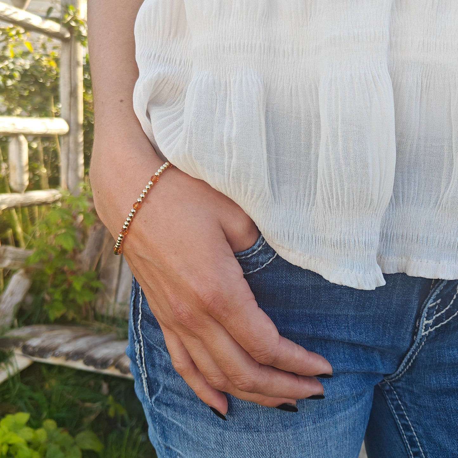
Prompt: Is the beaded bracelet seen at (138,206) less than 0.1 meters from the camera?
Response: no

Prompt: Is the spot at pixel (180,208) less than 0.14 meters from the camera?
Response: no

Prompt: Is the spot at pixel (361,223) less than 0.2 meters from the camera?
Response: no

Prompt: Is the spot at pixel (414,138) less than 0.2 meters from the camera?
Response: no

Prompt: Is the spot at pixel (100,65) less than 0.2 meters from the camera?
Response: no

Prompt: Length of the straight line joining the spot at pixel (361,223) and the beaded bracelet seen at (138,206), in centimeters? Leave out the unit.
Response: 12.8

